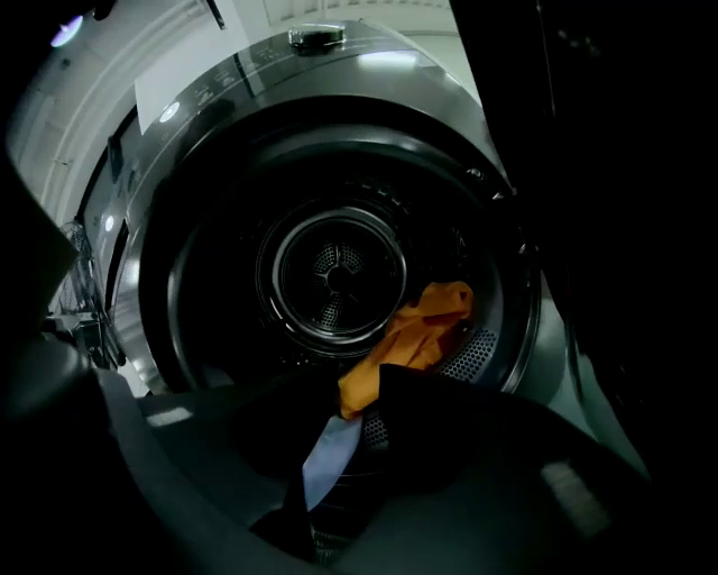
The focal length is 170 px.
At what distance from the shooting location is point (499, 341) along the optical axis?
6.73 inches

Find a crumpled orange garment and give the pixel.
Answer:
(415,331)

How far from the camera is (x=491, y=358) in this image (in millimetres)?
175
